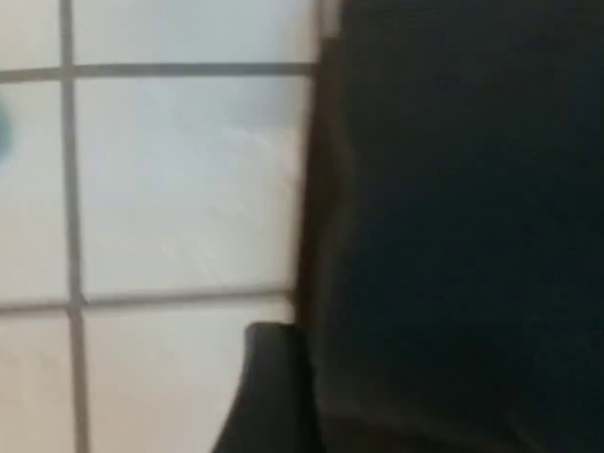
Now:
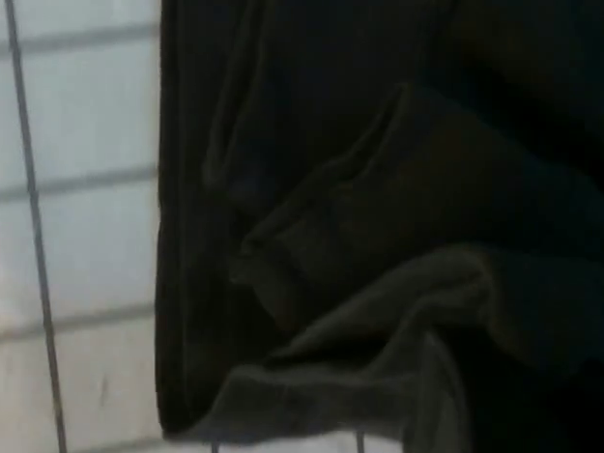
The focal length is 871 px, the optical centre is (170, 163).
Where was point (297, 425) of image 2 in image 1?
out of view
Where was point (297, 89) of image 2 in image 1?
out of view
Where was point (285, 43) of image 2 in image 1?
out of view
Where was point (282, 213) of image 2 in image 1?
out of view
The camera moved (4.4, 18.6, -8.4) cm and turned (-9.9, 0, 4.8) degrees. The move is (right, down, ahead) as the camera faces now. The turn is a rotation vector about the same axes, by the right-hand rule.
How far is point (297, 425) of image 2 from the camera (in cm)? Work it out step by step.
Match in image 1: out of view, so can't triangulate
Depth by eye: about 27.4 cm
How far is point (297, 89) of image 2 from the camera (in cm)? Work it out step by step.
Match in image 1: out of view, so can't triangulate
Depth by eye: about 27.5 cm
